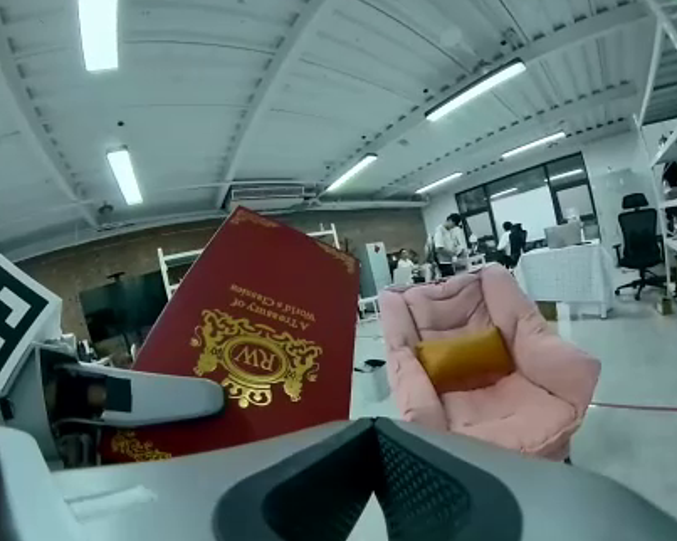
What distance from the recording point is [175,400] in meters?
0.136

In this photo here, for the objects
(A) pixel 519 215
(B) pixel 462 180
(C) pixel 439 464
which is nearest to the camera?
(C) pixel 439 464

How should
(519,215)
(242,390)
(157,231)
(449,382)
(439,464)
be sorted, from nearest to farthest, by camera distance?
(439,464) < (242,390) < (449,382) < (157,231) < (519,215)

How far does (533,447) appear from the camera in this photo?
0.453 meters

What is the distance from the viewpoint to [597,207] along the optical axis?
3.544m

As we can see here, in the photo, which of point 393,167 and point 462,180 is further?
point 462,180

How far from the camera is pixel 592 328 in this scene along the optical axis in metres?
1.598

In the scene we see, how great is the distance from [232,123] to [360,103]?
1474mm

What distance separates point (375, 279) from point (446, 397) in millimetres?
4545

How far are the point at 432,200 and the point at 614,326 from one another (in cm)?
497.3

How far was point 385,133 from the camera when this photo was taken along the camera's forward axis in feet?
11.489

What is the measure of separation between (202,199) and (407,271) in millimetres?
4097

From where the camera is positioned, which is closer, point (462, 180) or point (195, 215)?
point (195, 215)

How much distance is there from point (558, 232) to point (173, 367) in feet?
9.902

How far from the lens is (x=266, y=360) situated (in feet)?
0.654

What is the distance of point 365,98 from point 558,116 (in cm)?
325.4

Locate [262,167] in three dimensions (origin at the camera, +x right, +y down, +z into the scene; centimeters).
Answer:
(-120.2, -161.2, 389.4)

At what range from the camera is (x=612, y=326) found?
1442mm

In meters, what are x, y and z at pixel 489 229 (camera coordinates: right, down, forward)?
(3.467, -1.029, 5.221)

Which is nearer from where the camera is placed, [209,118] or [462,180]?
[209,118]

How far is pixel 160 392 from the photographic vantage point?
0.133m

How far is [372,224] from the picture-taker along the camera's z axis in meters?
6.041

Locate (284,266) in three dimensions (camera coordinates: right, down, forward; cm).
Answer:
(-5.6, -0.5, 26.7)
